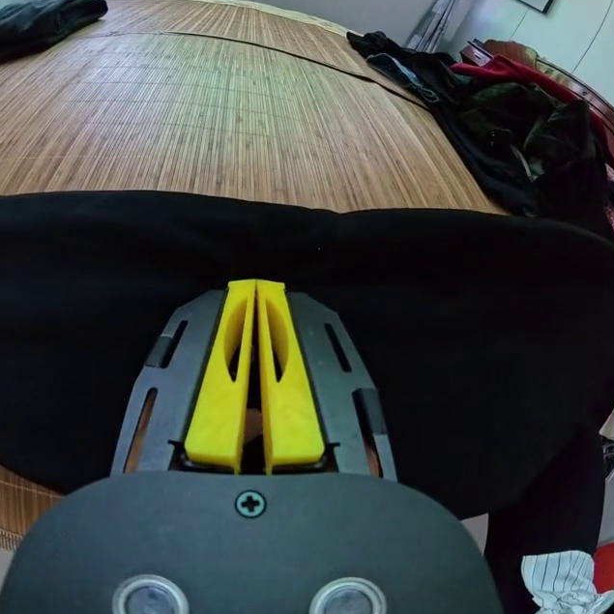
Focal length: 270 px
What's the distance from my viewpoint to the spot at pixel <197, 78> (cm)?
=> approximately 27.3 cm
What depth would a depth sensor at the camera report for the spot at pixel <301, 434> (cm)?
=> approximately 6.8 cm
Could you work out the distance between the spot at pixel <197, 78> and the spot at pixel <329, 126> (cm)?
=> approximately 19.6 cm
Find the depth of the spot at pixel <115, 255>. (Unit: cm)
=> approximately 11.7 cm
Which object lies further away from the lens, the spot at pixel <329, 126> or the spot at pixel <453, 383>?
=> the spot at pixel <329, 126>
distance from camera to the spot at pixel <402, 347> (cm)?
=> approximately 17.4 cm
